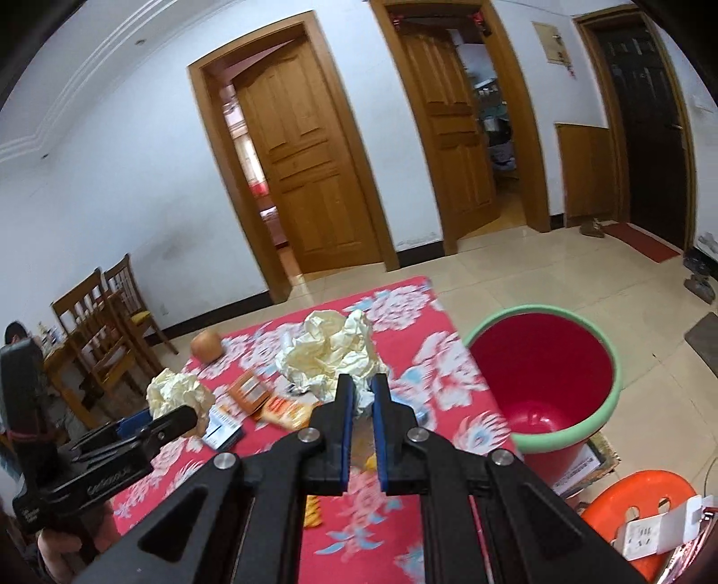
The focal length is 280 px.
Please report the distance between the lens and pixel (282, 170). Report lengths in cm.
195.3 centimetres
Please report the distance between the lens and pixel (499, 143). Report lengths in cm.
321.8 centimetres
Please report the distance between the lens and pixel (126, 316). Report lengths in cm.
131.7 centimetres
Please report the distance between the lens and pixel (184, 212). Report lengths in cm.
168.0 centimetres
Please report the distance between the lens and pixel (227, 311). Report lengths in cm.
212.3 centimetres
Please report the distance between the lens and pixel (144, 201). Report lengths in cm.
157.4 centimetres
